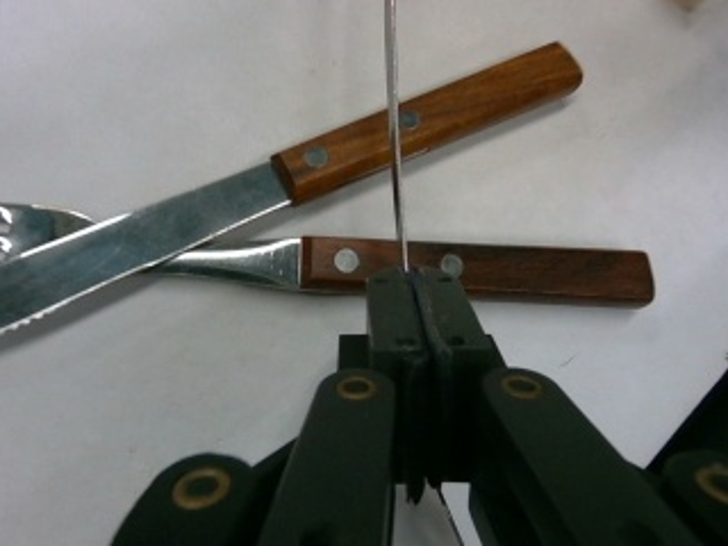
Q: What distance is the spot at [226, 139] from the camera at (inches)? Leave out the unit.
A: 5.0
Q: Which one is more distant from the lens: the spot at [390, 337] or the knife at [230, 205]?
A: knife at [230, 205]
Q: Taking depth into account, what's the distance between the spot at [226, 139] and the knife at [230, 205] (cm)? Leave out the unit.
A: 2.2
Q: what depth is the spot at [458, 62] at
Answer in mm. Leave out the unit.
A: 150
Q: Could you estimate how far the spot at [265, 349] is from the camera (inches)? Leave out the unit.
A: 4.7
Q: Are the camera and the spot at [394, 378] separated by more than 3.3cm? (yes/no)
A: Yes
